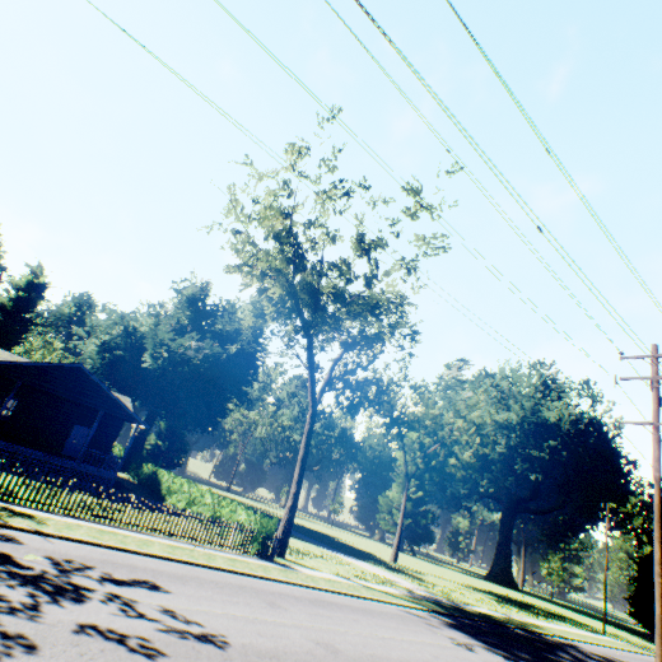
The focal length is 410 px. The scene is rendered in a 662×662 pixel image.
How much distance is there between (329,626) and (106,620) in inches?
282

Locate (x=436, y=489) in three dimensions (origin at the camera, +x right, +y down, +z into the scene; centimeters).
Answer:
(1971, 3050, 7924)

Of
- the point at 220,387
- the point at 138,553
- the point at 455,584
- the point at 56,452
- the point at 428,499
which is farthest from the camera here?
the point at 428,499

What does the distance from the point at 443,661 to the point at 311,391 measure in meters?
14.9

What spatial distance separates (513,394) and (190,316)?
49.3 meters

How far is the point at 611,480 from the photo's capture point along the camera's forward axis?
2480 inches

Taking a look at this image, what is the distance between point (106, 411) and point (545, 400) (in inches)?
2408

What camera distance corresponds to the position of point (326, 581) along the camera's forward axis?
62.0ft

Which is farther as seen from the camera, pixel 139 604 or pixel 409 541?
pixel 409 541

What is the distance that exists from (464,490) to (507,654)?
5903 centimetres

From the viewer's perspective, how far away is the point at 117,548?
41.3 ft

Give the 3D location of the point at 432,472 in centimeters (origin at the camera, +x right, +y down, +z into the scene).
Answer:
(1098, 1582, 4584)

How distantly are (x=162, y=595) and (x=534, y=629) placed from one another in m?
26.8

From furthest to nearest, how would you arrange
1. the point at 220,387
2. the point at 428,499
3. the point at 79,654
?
the point at 428,499 → the point at 220,387 → the point at 79,654

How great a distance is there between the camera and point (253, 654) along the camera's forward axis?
830cm

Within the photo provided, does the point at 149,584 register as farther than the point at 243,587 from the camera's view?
No

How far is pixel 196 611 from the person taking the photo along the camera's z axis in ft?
31.5

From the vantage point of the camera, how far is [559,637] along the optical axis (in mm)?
27913

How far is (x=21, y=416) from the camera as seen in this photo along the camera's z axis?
2664 centimetres

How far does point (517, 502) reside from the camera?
2754 inches

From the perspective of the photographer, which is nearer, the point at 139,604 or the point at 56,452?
the point at 139,604

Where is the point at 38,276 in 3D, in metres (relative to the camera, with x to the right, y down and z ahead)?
(-46.13, -8.37, 60.91)

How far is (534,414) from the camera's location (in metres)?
65.5
